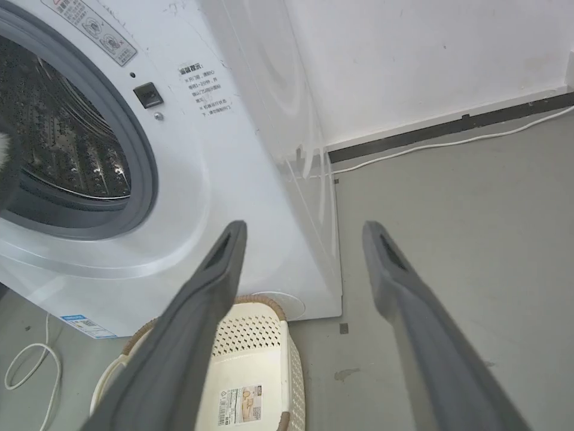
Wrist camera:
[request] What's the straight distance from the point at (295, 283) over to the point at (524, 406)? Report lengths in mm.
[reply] I'd say 362 millimetres.
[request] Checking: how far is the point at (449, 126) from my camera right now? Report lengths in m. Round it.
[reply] 0.79 metres or so.
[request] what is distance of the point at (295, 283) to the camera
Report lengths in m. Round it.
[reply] I'd say 0.47 metres.
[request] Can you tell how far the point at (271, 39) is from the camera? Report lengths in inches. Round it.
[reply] It's about 17 inches away.
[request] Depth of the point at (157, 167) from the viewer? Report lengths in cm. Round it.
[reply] About 36 centimetres from the camera.
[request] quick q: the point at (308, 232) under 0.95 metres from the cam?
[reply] Yes
